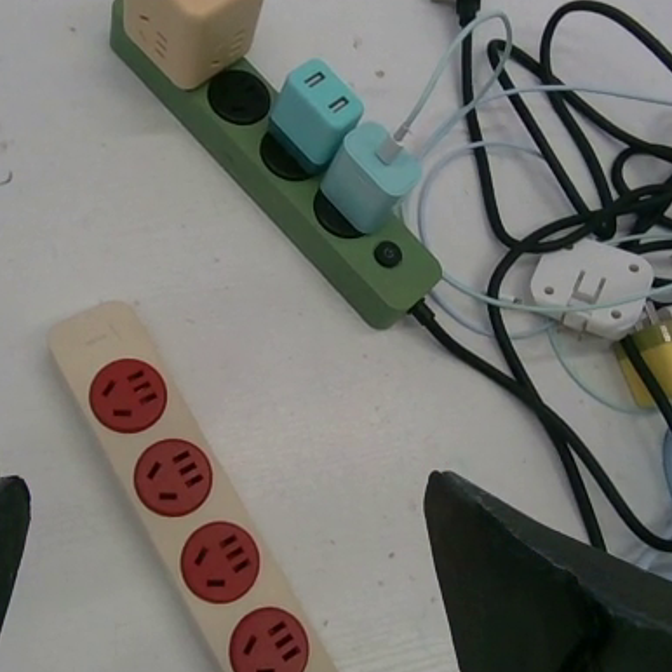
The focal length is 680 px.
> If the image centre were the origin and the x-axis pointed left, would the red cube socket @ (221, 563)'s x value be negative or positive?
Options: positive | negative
positive
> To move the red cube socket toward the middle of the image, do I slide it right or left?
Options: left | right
right
